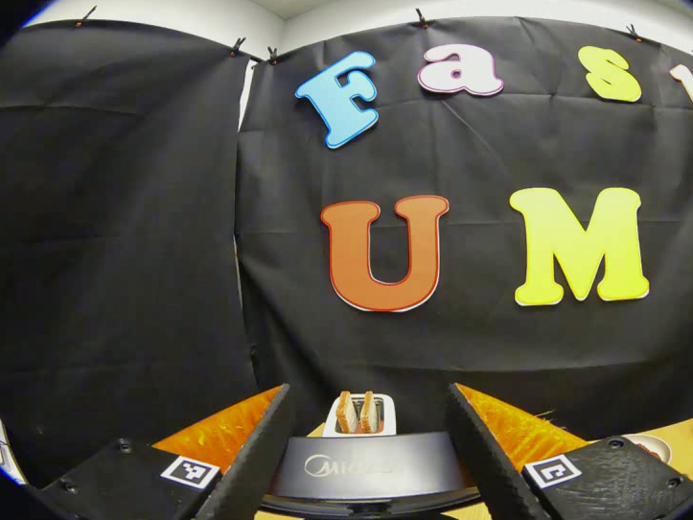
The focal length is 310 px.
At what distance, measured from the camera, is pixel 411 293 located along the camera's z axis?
672mm

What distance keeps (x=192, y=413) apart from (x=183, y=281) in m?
0.40

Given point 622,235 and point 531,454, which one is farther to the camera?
point 622,235

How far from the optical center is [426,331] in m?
0.66

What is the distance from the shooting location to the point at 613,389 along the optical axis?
44.8cm

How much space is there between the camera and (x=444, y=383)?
24.76 inches

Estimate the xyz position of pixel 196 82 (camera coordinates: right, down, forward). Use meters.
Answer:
(-0.485, -0.624, 0.710)

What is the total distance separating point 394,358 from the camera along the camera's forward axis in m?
0.68

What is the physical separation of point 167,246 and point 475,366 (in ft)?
2.66

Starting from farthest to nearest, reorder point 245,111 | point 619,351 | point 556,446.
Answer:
point 245,111
point 619,351
point 556,446

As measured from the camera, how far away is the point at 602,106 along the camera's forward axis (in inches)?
18.74

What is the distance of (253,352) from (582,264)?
883 mm

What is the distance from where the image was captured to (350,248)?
0.73 m

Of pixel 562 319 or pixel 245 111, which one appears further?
pixel 245 111

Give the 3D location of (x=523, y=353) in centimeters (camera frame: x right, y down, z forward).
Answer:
(39.0, 23.7, 56.7)

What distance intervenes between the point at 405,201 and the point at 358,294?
270 mm

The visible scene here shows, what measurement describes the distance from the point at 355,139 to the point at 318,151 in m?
0.11

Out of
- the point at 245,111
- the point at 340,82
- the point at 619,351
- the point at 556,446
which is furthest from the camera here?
the point at 245,111

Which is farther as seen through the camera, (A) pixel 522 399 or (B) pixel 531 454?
(A) pixel 522 399

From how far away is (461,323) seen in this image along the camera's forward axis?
2.061ft

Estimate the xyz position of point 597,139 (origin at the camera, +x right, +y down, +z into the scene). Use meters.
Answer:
(0.600, -0.349, 0.500)

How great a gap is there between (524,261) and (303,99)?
80.7cm

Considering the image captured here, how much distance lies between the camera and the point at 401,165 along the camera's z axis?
70.4 centimetres
